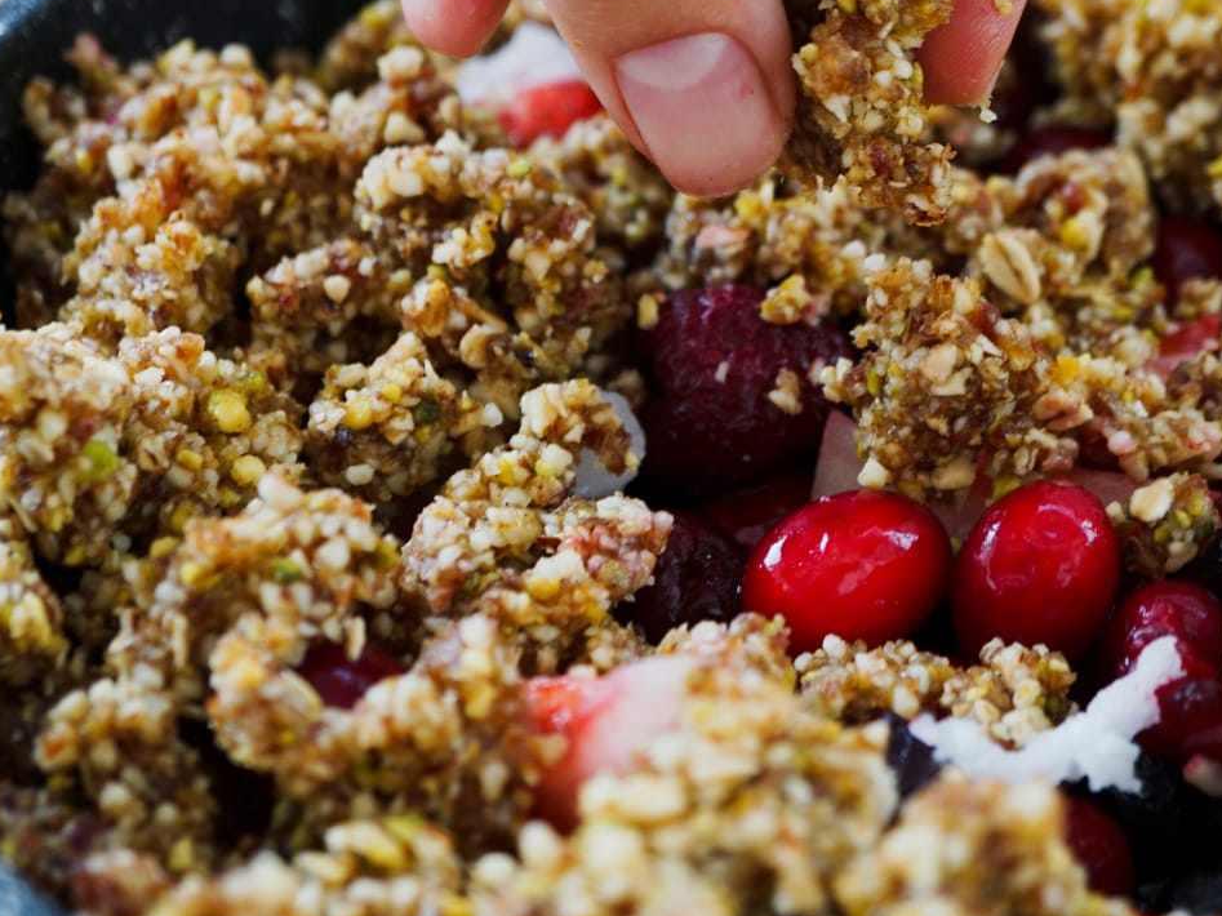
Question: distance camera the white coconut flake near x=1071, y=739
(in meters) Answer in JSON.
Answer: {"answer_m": 0.228}

